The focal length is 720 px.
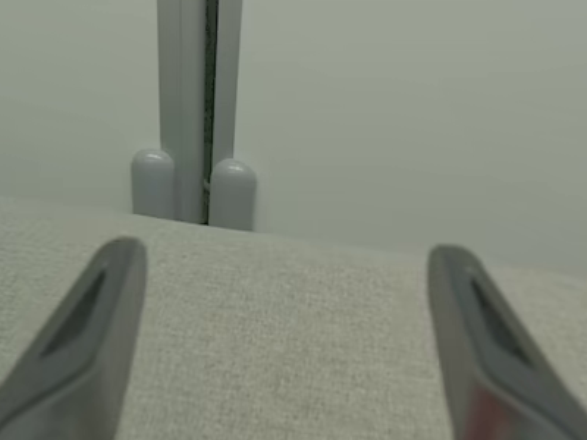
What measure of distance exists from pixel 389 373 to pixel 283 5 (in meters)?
0.36

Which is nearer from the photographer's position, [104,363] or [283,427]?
[104,363]

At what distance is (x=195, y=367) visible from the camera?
24.7cm

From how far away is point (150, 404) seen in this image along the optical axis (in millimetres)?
230

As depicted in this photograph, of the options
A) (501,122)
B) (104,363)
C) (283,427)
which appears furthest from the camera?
(501,122)

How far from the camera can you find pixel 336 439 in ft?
0.74

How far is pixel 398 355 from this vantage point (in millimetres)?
264

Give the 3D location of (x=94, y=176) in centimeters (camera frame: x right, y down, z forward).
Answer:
(-17.9, -4.0, 65.1)

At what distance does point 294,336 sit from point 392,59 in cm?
33.9

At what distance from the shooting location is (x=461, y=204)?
61.2 cm

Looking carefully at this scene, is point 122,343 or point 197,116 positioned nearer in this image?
point 122,343

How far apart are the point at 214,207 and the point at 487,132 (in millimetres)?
240

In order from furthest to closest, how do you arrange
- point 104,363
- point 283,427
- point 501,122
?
point 501,122 → point 283,427 → point 104,363

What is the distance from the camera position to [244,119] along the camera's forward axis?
601mm

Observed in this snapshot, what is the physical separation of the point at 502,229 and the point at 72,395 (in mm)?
580

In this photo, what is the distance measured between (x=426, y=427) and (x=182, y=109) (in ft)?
1.40

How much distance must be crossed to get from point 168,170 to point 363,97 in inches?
7.05

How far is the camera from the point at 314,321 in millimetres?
277

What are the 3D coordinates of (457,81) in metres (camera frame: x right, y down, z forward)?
(0.126, -0.107, 0.554)

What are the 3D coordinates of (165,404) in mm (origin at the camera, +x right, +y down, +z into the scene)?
(-41, 59, 231)

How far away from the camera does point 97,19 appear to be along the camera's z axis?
1.873 ft

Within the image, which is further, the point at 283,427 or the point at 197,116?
the point at 197,116

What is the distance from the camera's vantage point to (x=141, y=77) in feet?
1.95
